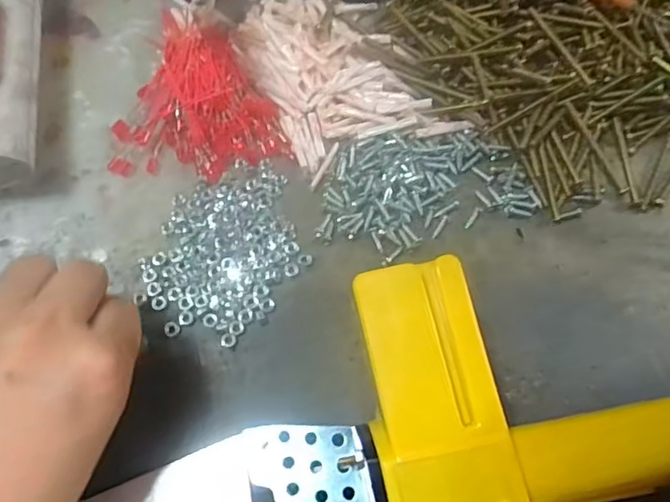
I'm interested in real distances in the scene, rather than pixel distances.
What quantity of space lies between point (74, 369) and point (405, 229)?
6.99 inches

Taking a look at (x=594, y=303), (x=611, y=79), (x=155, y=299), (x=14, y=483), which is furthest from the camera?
(x=611, y=79)

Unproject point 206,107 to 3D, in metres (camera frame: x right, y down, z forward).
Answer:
(-0.068, -0.074, 0.286)

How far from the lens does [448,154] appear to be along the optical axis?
0.997 feet

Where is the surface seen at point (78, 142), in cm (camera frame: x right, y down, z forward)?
(-13.6, -5.7, 28.3)

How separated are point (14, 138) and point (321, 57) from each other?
0.541ft

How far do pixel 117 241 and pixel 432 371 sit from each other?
0.163m

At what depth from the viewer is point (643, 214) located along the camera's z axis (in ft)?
1.026

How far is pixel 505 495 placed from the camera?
0.195m

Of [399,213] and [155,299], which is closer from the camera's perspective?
[155,299]

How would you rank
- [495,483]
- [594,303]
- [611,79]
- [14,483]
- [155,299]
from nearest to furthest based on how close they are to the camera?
[14,483] → [495,483] → [155,299] → [594,303] → [611,79]

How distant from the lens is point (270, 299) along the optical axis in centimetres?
26.3

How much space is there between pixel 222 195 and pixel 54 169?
0.293ft

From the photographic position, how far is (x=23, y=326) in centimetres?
15.7

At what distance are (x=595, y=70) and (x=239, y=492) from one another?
0.941 feet

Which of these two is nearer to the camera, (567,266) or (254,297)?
(254,297)

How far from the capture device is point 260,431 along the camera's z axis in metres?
0.219

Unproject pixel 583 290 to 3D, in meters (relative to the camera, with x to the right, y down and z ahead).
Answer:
(0.121, 0.020, 0.290)

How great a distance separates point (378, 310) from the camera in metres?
0.213

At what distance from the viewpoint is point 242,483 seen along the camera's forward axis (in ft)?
0.702

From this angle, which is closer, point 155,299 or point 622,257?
point 155,299

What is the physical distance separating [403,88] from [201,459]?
0.217m

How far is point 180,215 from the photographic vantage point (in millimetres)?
272
